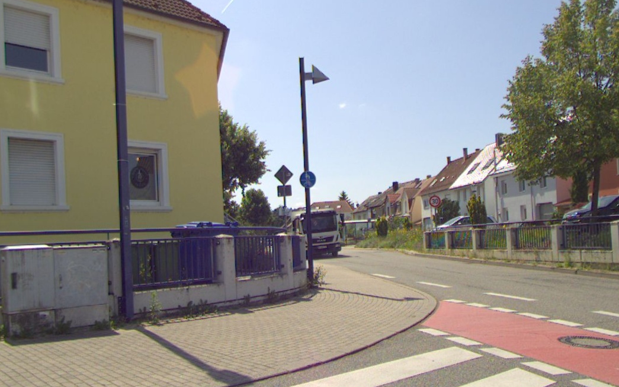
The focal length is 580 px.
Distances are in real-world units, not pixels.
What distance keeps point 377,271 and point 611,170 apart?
37.7 m

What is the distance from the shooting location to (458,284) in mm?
13724

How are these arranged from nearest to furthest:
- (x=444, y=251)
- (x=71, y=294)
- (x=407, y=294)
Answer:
(x=71, y=294) < (x=407, y=294) < (x=444, y=251)

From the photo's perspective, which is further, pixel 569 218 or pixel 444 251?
pixel 444 251

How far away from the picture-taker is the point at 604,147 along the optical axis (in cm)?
2124

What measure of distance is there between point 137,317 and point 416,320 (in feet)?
13.9

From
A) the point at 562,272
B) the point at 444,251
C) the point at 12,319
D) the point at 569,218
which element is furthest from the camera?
the point at 444,251

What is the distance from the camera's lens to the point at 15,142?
44.4 ft

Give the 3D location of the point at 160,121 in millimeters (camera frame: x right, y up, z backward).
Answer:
(-4182, 1926, -16285)

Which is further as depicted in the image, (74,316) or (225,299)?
(225,299)

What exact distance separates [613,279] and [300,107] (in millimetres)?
8901

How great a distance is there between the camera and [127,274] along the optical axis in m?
8.88

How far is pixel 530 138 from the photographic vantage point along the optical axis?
2094 centimetres

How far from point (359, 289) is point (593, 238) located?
10.1 metres

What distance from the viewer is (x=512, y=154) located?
73.4 feet

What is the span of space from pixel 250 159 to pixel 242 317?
38.0 meters

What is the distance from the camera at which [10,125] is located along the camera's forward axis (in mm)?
13343

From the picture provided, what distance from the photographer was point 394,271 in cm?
1793

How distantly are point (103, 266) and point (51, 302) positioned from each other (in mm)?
1202

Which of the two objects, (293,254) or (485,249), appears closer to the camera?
(293,254)

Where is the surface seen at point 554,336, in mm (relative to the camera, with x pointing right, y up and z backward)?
(3121, -1760, -7536)

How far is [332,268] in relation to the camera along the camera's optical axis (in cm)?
1863

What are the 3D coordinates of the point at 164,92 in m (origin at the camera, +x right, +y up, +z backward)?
(-4.09, 2.75, -16.45)
